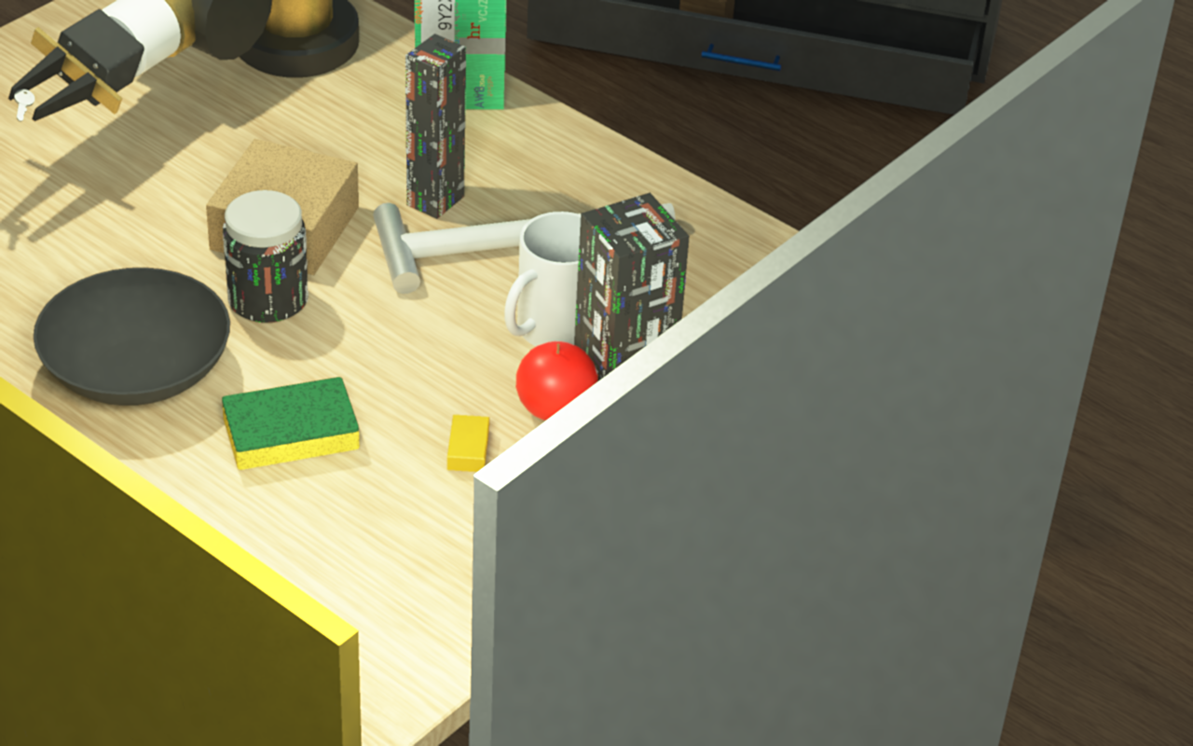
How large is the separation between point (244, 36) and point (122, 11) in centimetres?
15.0

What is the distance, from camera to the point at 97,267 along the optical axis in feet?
7.852

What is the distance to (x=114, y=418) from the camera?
2.236 metres

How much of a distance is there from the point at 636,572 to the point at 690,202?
81.5 centimetres

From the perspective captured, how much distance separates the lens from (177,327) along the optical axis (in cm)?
231.6

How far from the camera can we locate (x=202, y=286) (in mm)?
2305

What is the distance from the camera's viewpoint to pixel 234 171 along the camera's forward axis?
2423 mm

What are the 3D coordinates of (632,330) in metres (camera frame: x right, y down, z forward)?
(0.032, -0.038, 2.218)

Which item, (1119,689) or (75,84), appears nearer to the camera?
(75,84)

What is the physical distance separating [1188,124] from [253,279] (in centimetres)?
230.0

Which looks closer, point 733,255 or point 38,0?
point 733,255

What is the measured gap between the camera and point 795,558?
198.5 centimetres

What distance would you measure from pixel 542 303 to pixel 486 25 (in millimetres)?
389

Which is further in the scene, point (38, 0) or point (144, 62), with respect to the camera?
point (38, 0)

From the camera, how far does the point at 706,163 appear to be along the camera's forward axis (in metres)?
4.015

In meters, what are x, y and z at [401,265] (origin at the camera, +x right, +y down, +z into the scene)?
(-0.188, -0.103, 2.375)

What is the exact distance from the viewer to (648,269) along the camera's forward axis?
2.178 metres
